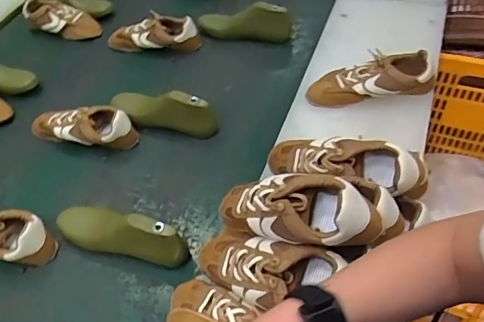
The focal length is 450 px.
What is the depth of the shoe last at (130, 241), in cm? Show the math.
Edge pixels: (56, 219), (188, 248)
Actual size parallel to the image plane ~ 21.6 cm
Size in pixels = sqrt((188 - 56)**2 + (248 - 219)**2) = 135 px
Distance from the camera = focal length * actual size / size in pixels = 450 * 21.6 / 135 = 72.0 cm
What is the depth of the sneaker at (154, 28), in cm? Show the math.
Edge pixels: (108, 39), (200, 38)
Actual size parallel to the image plane ~ 22.2 cm
Size in pixels = sqrt((200 - 108)**2 + (39 - 38)**2) = 92 px
Distance from the camera = focal length * actual size / size in pixels = 450 * 22.2 / 92 = 108.6 cm
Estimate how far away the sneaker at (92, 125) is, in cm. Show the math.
Edge pixels: (31, 124), (139, 135)
Actual size parallel to the image plane ~ 21.4 cm
Size in pixels = sqrt((139 - 31)**2 + (135 - 124)**2) = 109 px
Distance from the camera = focal length * actual size / size in pixels = 450 * 21.4 / 109 = 88.3 cm
